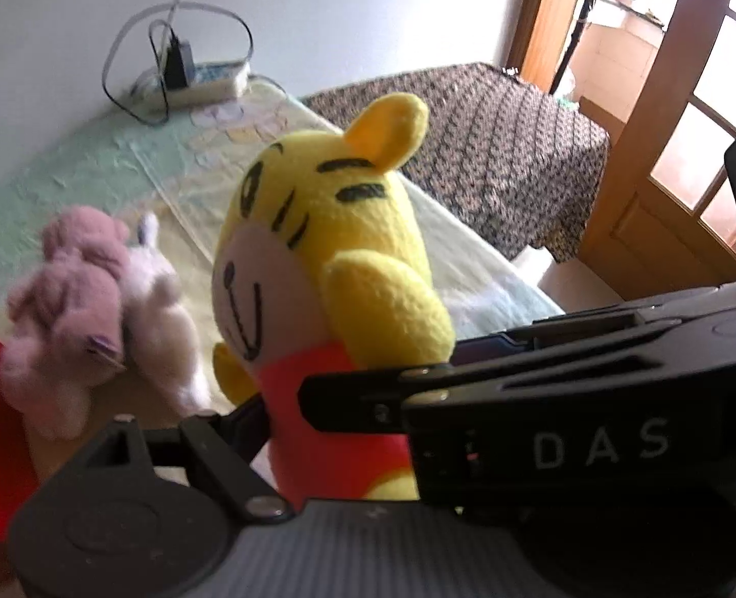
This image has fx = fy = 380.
Where in the image can you see the white plush?
(x=162, y=315)

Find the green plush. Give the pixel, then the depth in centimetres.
There isn't a green plush in this view.

